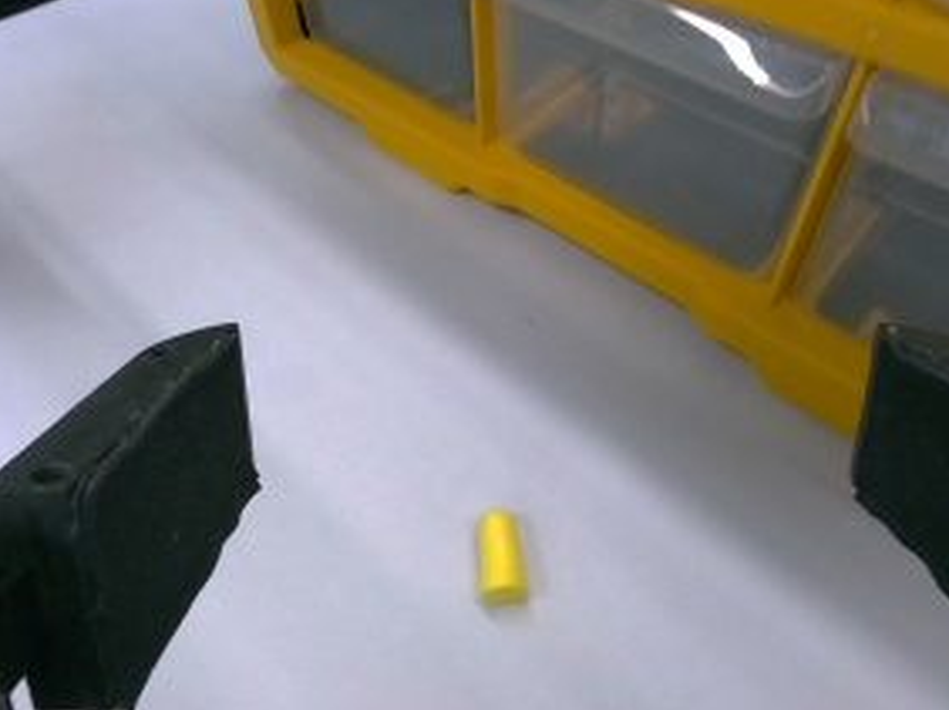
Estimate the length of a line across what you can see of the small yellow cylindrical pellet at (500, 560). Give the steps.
True size ~ 2.4 cm
Edge pixels: (494, 510), (506, 606)
Size in pixels = sqrt((506 - 494)**2 + (606 - 510)**2) = 97 px
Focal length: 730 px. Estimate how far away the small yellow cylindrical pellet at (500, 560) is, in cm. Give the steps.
Depth = focal length * true size / size in pixels = 730 * 2.4 / 97 = 18.1 cm
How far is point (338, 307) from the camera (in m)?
0.257
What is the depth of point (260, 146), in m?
0.319
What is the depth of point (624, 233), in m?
0.242
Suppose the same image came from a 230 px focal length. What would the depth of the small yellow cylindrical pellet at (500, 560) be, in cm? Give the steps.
Depth = focal length * true size / size in pixels = 230 * 2.4 / 97 = 5.7 cm
